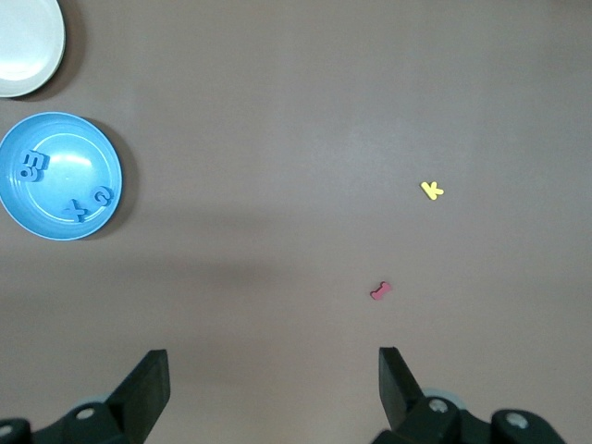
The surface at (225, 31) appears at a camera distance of 552 millimeters.
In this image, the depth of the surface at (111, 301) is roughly 601 millimeters.
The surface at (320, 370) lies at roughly 612 millimeters from the camera.
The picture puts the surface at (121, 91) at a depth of 563 millimeters.
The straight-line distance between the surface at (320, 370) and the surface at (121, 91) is 563 millimeters.
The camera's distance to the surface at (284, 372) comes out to 612 millimeters.
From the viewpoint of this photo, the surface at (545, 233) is 583 millimeters away.
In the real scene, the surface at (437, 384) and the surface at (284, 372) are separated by 264 millimeters, point to point.
